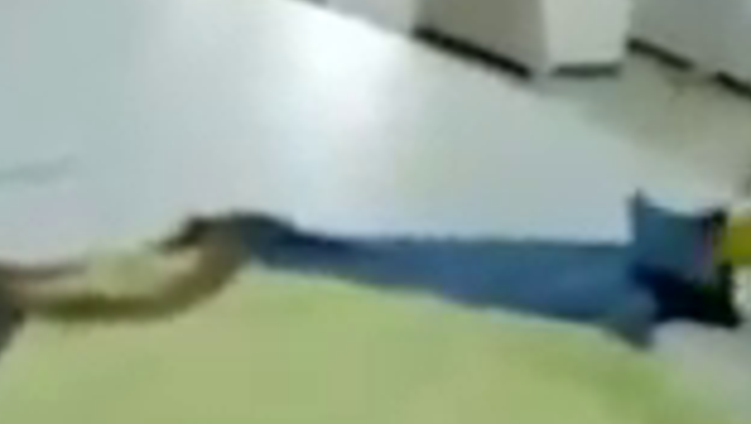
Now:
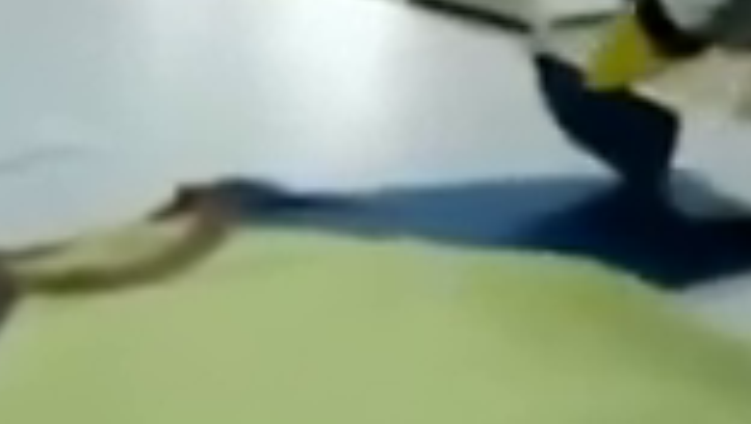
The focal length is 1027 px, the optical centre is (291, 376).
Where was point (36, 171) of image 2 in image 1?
[45, 184]
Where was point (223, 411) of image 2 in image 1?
out of view
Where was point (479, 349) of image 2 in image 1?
[485, 414]
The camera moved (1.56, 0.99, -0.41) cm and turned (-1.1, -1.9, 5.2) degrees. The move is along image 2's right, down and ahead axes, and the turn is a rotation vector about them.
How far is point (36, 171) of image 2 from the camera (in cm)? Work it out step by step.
In image 1: (45, 184)
Lens distortion: too large to triangulate
Estimated depth ≈ 55.3 cm
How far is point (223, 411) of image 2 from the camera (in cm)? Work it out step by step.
In image 1: out of view, so can't triangulate
Estimated depth ≈ 35.1 cm
